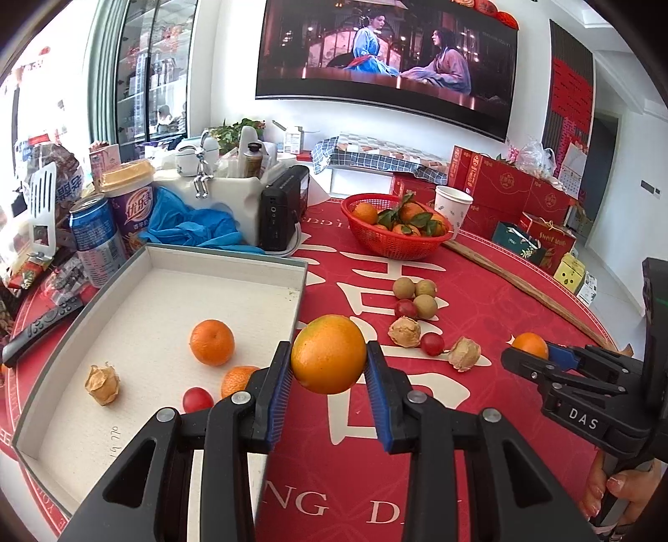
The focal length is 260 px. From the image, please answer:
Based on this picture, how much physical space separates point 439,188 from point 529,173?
1.337 metres

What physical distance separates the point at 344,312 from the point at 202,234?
0.597ft

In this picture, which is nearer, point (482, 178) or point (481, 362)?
point (481, 362)

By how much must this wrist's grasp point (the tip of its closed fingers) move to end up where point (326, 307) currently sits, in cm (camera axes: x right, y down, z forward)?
(-0.1, -1.2, 12.8)

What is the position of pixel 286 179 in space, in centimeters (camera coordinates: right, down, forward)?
(-5.4, -13.8, 31.2)

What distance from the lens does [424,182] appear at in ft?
4.479

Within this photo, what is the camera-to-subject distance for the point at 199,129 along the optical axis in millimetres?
1525

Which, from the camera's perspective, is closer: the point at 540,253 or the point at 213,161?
the point at 213,161

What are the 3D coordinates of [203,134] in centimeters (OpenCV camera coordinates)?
(-14.0, -17.2, 23.0)

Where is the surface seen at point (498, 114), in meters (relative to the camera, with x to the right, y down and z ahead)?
(1.214, -1.209, 1.210)

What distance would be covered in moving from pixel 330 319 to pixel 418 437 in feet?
0.205

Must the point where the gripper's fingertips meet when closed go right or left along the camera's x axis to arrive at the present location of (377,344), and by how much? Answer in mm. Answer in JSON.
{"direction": "right", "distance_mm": 23}

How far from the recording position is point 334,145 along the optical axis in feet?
4.518

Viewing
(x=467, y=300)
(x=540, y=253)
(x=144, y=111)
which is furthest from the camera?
(x=144, y=111)

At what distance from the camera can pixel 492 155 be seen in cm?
146.9

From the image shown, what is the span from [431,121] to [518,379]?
185.5cm

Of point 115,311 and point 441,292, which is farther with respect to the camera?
point 441,292

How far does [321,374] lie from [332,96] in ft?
6.004

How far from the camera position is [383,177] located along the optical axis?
1.487 m

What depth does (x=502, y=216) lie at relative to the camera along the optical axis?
1.205m

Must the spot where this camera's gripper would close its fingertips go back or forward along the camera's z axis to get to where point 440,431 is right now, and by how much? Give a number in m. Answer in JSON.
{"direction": "back", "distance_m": 0.070}

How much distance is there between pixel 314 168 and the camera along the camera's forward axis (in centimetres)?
147.3

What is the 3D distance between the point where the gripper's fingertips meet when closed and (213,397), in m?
0.102

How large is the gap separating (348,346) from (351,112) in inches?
73.67

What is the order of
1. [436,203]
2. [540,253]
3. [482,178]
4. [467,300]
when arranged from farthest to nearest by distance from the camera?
1. [482,178]
2. [540,253]
3. [436,203]
4. [467,300]

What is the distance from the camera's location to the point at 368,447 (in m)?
0.150

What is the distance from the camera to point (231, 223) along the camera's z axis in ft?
0.972
